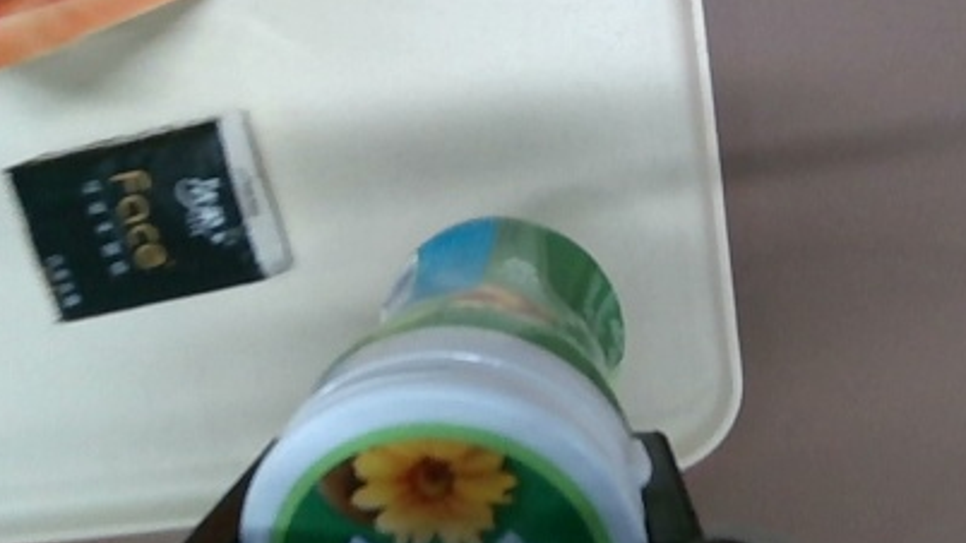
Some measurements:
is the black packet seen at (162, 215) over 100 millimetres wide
No.

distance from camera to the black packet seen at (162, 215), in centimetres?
28.5

